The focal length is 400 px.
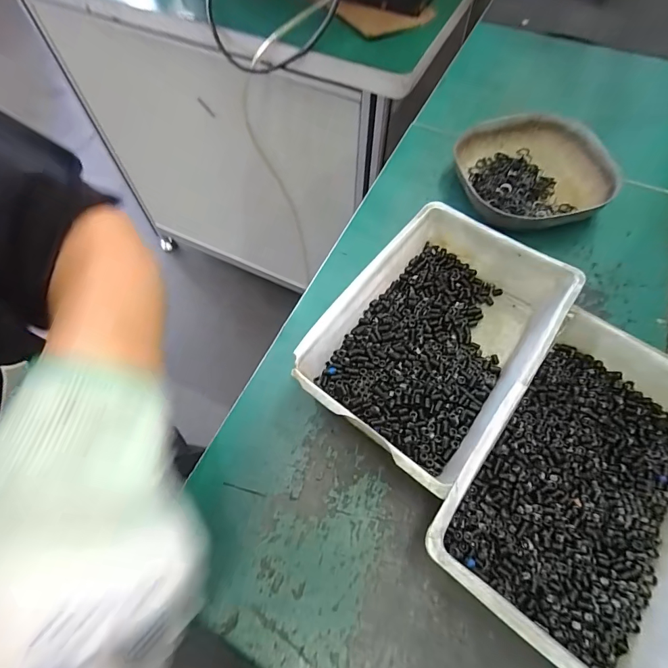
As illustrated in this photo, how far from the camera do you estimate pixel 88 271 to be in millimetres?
258

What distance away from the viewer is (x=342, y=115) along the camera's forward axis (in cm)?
61.7

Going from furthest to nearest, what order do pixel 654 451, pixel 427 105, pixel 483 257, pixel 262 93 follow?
1. pixel 262 93
2. pixel 427 105
3. pixel 483 257
4. pixel 654 451

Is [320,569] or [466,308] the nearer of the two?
[320,569]

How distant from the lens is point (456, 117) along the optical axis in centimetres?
48.7

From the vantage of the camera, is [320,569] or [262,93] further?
[262,93]

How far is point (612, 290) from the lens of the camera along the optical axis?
1.181 feet

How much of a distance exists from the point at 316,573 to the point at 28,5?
102.1cm

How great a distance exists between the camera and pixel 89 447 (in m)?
0.149

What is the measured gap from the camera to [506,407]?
0.854 feet

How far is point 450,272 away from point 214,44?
51.4 cm

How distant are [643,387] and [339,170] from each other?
1.840ft

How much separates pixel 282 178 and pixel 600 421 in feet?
2.126

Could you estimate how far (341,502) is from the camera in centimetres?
28.3

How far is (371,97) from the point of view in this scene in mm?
565

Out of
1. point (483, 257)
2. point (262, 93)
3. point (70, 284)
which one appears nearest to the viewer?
point (70, 284)

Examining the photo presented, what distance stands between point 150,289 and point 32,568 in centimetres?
19.0

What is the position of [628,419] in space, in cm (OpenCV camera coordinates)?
(21.5, 6.2, 29.1)

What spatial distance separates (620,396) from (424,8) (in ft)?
1.895

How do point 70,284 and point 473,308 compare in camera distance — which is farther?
point 473,308

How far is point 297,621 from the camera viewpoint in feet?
0.822

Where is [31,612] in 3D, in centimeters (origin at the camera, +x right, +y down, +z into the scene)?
(-9.5, 8.7, 12.5)

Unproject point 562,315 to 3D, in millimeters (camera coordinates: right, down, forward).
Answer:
(164, -13, 286)
